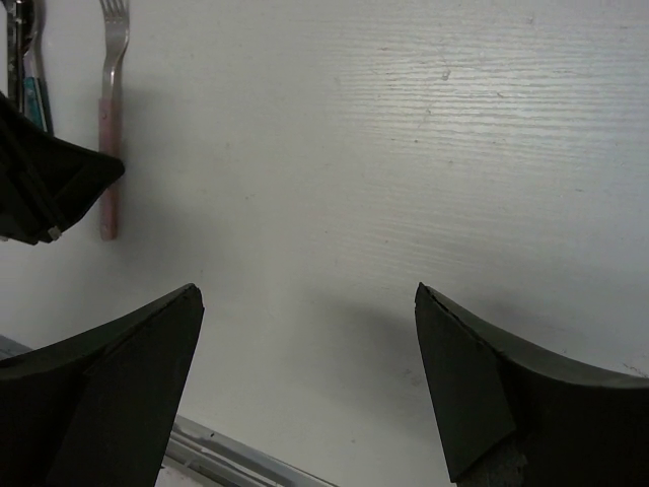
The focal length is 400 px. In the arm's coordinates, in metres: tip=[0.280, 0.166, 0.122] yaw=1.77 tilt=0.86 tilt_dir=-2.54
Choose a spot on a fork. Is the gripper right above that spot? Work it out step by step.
Fork: pixel (106, 101)
Where the gripper would land: (386, 257)
Offset right in the image ≈ -0.232 m
Offset up in the image ≈ 0.113 m
Image right, in the arm's axes = (cos(yaw), sin(yaw)) = (cos(1.77), sin(1.77)) = (-0.198, 0.980)
Image up, in the arm's axes = (-sin(yaw), cos(yaw)) = (-0.980, -0.198)
Move = offset right × image right + offset up × image up = -0.232 × (-0.198, 0.980) + 0.113 × (-0.980, -0.198) = (-0.065, -0.250) m
Target = tip + move = (0.280, 0.166) + (-0.065, -0.250) = (0.215, -0.084) m
Length of the move = √((-0.065)² + (-0.250)²) = 0.258 m
Lined up (within 0.02 m)? 0.258 ≥ 0.02, so no
